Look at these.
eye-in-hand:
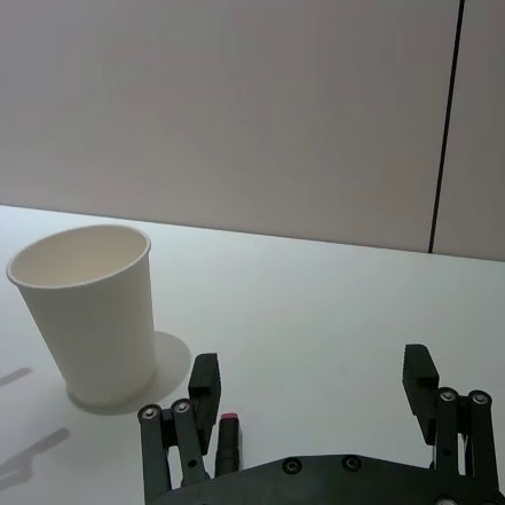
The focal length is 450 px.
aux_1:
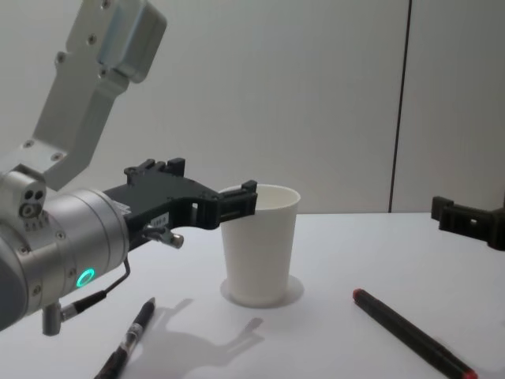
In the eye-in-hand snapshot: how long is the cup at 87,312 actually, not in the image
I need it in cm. 13 cm
